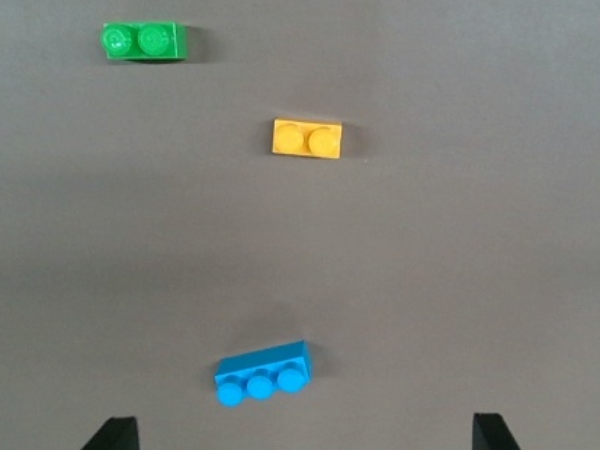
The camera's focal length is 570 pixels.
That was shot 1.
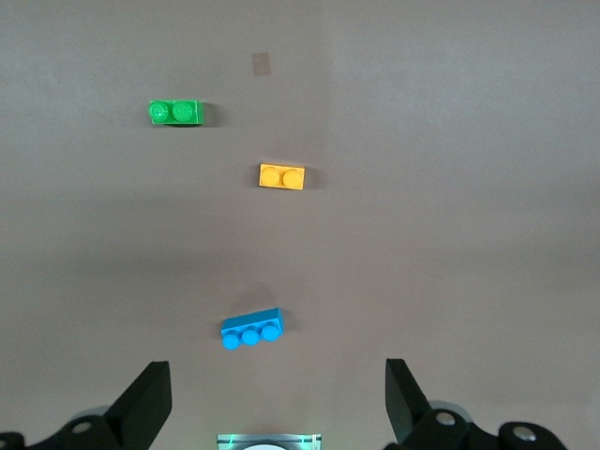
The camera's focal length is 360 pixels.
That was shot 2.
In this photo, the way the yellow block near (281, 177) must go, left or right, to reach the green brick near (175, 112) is left.
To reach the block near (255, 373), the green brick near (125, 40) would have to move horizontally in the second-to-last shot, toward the right.
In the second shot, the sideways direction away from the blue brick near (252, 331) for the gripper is right.
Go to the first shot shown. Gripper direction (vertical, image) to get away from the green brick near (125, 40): down.
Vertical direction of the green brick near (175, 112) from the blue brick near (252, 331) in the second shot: up
